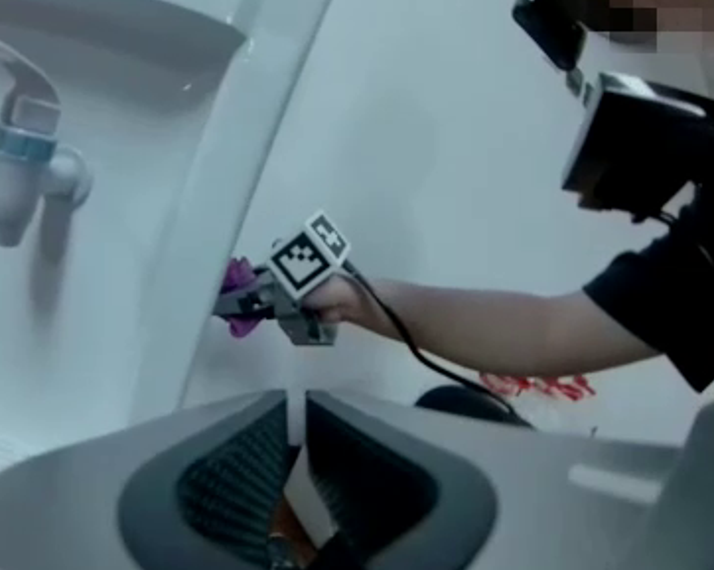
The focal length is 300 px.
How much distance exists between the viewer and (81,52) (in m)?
0.071

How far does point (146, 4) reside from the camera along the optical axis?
64 mm

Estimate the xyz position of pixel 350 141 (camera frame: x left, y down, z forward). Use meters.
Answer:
(0.004, -0.259, 0.503)

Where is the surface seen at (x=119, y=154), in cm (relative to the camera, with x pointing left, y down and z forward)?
(10.6, -5.9, 9.8)

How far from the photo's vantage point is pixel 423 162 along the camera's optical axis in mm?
586

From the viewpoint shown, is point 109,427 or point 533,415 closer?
point 109,427

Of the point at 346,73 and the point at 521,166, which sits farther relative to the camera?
the point at 521,166

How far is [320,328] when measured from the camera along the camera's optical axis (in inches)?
14.74

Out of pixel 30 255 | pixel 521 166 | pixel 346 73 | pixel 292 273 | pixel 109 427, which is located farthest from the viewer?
pixel 521 166

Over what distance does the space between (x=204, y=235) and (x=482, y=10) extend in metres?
0.848

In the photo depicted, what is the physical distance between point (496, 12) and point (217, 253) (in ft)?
2.928

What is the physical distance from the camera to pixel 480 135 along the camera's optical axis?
632mm

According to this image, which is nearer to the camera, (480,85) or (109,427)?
(109,427)

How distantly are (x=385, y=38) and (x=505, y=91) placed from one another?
351 mm

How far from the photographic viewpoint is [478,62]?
0.576 m

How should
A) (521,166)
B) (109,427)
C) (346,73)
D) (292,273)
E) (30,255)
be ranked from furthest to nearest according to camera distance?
1. (521,166)
2. (346,73)
3. (292,273)
4. (109,427)
5. (30,255)

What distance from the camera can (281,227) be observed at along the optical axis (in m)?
0.498

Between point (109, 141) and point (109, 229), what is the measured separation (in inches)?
1.72

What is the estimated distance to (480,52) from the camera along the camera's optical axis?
570 millimetres

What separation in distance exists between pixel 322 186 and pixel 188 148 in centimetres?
41.7

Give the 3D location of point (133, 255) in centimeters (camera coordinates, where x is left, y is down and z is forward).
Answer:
(10.8, -1.2, 11.7)

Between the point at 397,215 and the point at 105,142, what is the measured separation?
0.544m

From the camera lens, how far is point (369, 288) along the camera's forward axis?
13.48 inches
